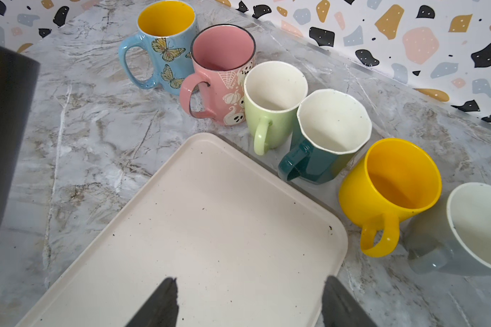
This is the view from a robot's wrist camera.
1. If an outpainting tool extended the scene outward past the blue mug @ (166, 22), away from the dark teal mug @ (332, 127), which border would grow, right or left?
Left
2. Tapping the pink mug @ (223, 46) on its right side as the camera sees it: will that move the pink mug @ (223, 46) away from the yellow mug @ (391, 186)?
Yes
3. On the horizontal interval spanning the centers of the blue mug @ (166, 22) and the yellow mug @ (391, 186), which end, left or right, is the blue mug @ (166, 22) at?
Left
4. In a mirrored copy of the camera image, which side of the dark teal mug @ (332, 127) would the pink mug @ (223, 46) appear on: right or left?
Right
